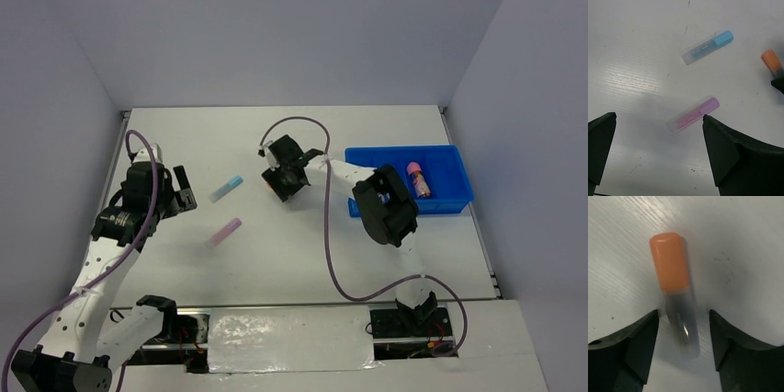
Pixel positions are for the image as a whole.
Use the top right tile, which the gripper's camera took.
sideways move to the orange stick near x=772, y=62 - Right: 23.8 centimeters
the orange stick near x=772, y=62 forward offset from fingertips along the gripper's pointing direction - 20.1 centimeters
